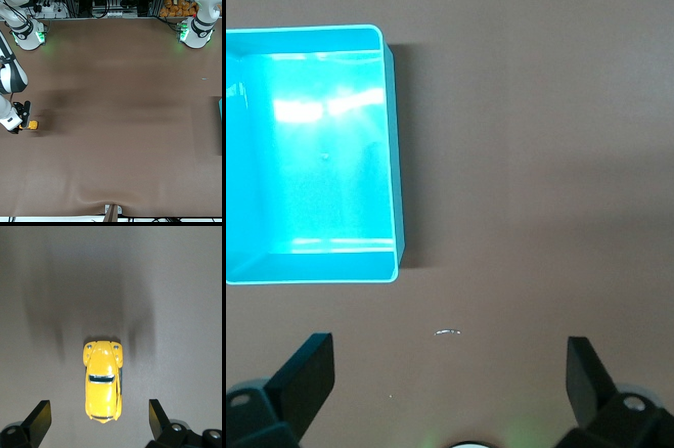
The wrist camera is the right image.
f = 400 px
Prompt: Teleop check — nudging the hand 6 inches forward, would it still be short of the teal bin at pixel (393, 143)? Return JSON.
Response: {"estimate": true}

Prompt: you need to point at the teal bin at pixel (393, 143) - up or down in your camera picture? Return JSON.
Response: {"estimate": "up"}

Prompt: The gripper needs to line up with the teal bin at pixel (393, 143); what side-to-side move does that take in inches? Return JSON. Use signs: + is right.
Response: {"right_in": -4.0}

